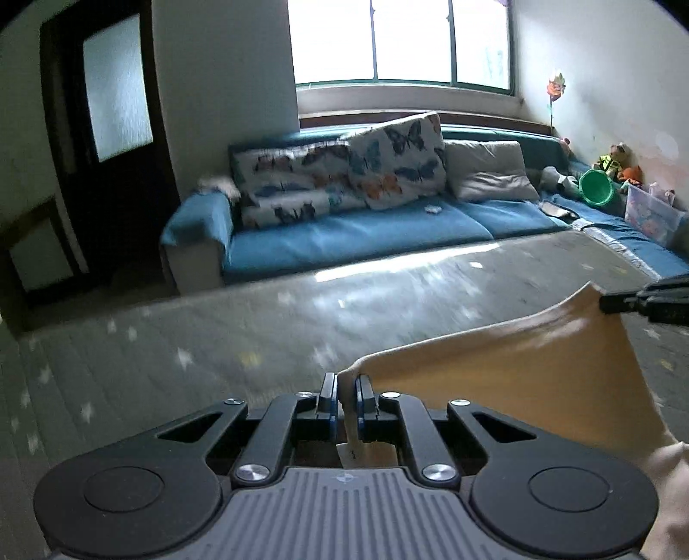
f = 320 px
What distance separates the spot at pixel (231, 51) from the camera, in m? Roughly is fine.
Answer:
1.28 m
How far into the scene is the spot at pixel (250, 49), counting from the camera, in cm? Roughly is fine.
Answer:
130 cm
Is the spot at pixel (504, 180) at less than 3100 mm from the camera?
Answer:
Yes
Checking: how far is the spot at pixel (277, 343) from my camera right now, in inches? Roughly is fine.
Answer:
14 in
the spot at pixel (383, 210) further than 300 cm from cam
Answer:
No
